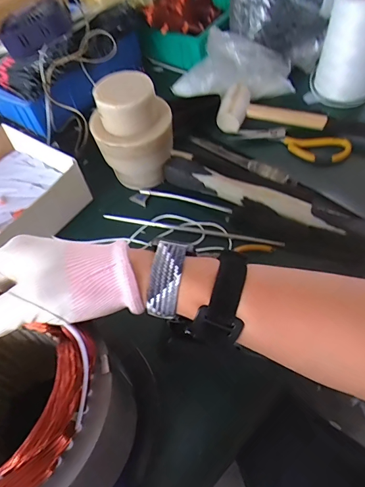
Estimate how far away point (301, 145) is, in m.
0.581
